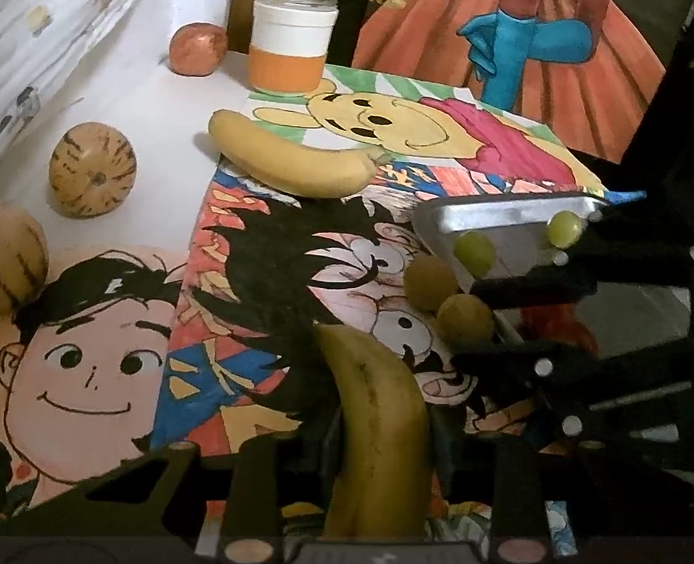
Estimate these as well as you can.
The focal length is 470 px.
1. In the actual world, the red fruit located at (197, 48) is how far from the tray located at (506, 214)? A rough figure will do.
35 centimeters
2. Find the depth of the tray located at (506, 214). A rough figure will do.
31 centimeters
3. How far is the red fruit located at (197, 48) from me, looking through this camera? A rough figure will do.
42 centimeters
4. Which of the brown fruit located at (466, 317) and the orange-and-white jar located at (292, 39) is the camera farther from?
the orange-and-white jar
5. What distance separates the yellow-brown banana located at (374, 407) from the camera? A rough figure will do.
14 centimeters
